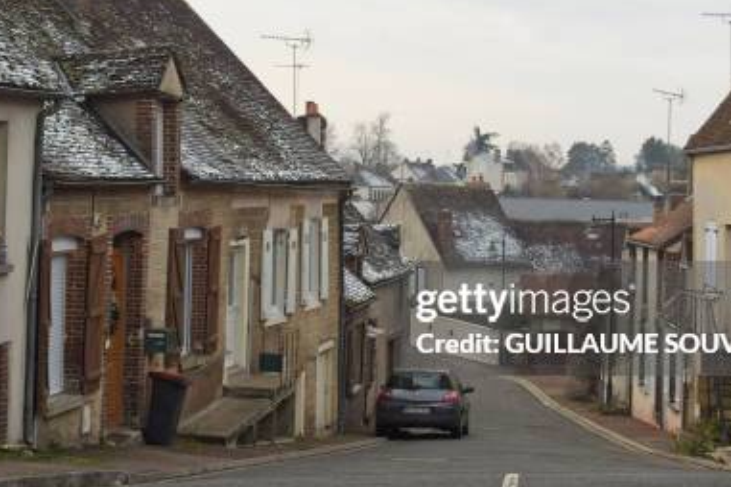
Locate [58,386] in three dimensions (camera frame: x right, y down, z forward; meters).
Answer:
(-3.88, 1.81, 18.39)

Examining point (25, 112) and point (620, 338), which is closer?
point (25, 112)

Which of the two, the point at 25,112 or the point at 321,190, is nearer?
the point at 25,112

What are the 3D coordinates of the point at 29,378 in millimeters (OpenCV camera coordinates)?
(-3928, 1586, 16982)

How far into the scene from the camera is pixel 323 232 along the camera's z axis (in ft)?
101

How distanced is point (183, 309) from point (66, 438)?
14.8ft

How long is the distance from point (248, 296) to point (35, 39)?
6.59 metres

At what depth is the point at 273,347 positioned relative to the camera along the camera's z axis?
89.5 ft

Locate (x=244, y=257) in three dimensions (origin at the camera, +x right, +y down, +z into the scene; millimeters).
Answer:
(-2105, 252, 25389)

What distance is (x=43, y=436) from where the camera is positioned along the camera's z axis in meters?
17.5

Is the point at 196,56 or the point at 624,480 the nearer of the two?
the point at 624,480

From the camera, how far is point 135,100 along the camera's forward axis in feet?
65.8

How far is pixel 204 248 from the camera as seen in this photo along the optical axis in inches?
907

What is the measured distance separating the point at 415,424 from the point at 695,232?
8705 mm

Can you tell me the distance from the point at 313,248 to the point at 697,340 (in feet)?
27.4

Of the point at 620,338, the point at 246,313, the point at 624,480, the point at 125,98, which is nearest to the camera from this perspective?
the point at 624,480

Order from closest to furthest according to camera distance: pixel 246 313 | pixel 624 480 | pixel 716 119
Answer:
pixel 624 480, pixel 246 313, pixel 716 119

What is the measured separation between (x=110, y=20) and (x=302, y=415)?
356 inches

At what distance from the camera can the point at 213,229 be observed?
23.2m

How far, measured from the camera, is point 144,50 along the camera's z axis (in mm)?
20848

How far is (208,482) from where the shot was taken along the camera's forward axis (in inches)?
563

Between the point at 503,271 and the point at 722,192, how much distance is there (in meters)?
43.2

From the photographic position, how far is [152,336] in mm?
20294
